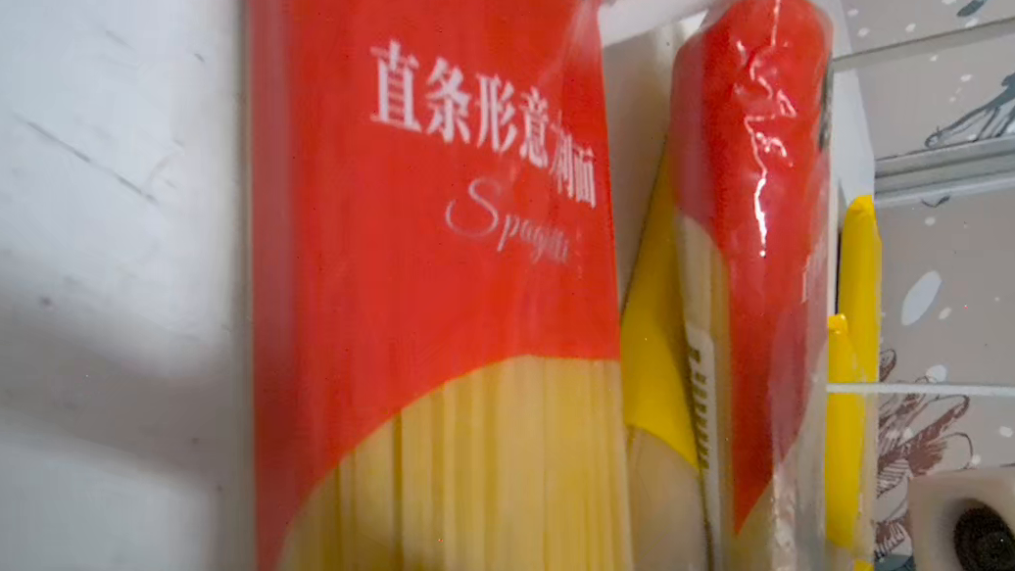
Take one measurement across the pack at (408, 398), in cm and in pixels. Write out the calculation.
Physical size ≈ 6.4 cm
Edge pixels: (253, 402), (621, 393)
Apparent size = √((621 - 253)² + (402 - 393)²) = 368 px
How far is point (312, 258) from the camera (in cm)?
9.2
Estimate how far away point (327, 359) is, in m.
0.091
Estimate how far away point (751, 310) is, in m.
0.175
